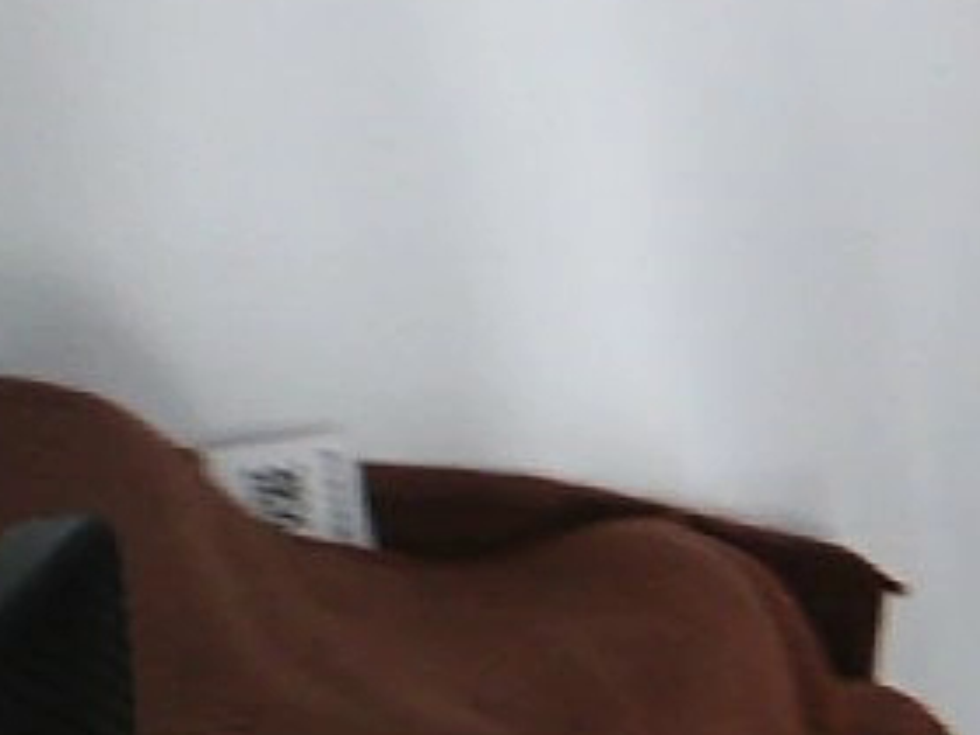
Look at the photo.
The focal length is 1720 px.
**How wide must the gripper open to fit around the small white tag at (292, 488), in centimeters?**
2.0 cm

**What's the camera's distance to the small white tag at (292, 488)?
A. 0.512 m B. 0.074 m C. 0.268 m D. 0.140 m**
C.

